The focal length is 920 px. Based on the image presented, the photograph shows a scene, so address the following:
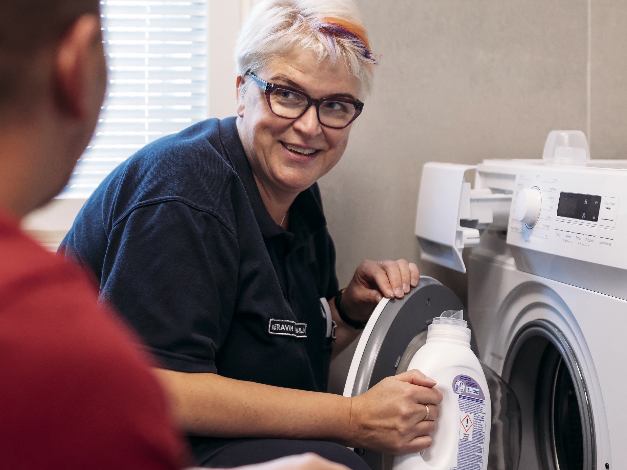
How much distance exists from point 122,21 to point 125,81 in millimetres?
131

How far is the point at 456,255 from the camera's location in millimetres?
1826

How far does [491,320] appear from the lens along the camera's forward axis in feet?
5.92

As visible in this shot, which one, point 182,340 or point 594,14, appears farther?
point 594,14

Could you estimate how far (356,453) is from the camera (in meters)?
1.41

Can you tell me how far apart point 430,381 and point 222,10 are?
100cm

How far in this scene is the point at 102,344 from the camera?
434 millimetres

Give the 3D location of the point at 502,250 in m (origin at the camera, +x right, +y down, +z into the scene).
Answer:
(0.36, 0.03, 1.78)

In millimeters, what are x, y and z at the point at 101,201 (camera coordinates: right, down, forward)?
(-343, -55, 1461)

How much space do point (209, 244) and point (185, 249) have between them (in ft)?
0.15

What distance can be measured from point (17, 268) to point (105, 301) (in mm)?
884

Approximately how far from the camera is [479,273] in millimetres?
1875

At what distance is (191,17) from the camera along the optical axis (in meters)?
2.04

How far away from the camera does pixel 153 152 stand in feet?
4.71

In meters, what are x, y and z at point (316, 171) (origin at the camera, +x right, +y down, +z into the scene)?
(0.00, -0.11, 1.56)

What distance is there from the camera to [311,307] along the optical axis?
160 cm

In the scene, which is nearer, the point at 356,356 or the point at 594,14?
the point at 356,356

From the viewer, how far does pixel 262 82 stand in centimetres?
151

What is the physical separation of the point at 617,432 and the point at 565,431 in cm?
28

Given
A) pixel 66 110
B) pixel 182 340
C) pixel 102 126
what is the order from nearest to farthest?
1. pixel 66 110
2. pixel 182 340
3. pixel 102 126

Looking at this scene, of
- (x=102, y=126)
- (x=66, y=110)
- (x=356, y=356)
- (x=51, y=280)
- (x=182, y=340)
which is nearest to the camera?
(x=51, y=280)

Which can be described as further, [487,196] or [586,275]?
[487,196]

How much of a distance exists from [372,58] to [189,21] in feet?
2.04
